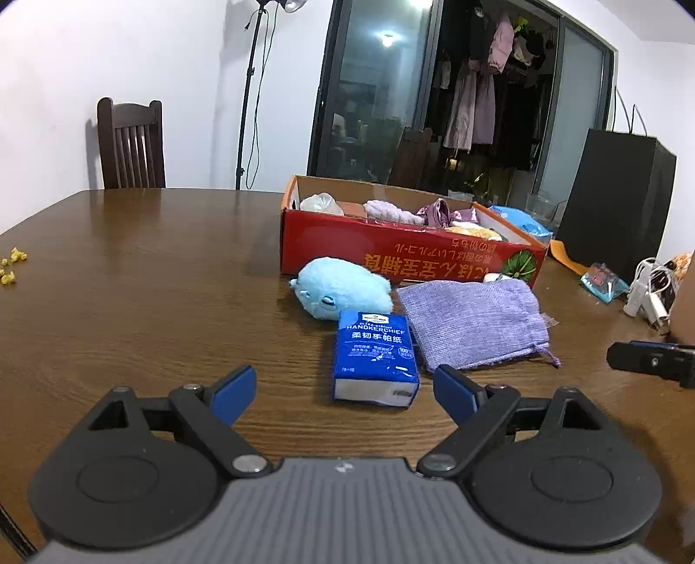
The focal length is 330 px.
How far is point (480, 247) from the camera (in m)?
0.344
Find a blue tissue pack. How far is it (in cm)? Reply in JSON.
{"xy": [375, 368], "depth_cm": 19.5}
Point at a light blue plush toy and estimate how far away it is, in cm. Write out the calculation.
Location: (329, 286)
Endpoints: (295, 293), (387, 281)
Apparent span = √((387 - 295)² + (293 - 281)²) = 93 px
True span ≈ 8.1 cm
Depth = focal length × true span / apparent span = 330 × 8.1 / 93 = 28.7 cm
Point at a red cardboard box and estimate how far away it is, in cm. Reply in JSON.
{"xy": [396, 251], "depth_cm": 33.8}
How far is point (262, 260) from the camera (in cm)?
36.9
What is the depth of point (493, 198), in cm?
358.5
